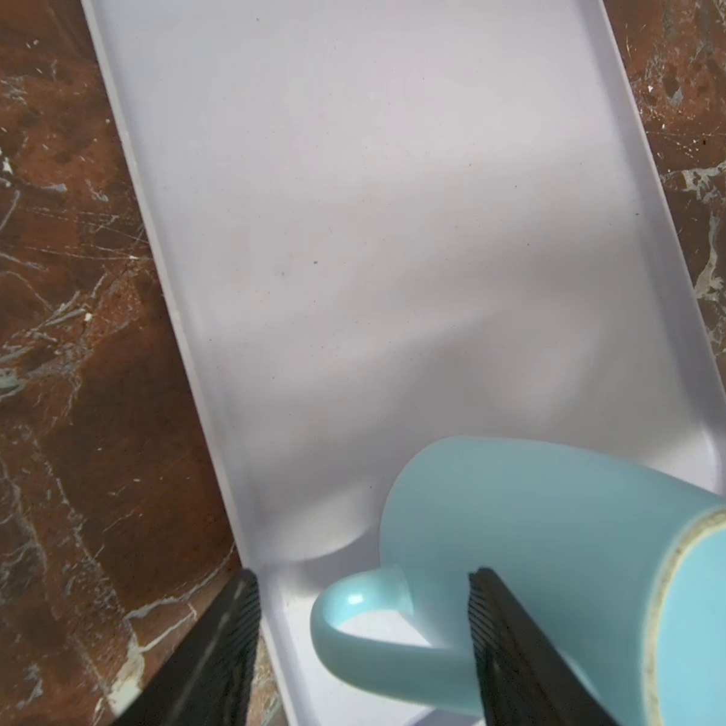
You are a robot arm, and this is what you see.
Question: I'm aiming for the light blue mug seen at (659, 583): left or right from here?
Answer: To grasp the light blue mug seen at (659, 583), the jaws have to slide right.

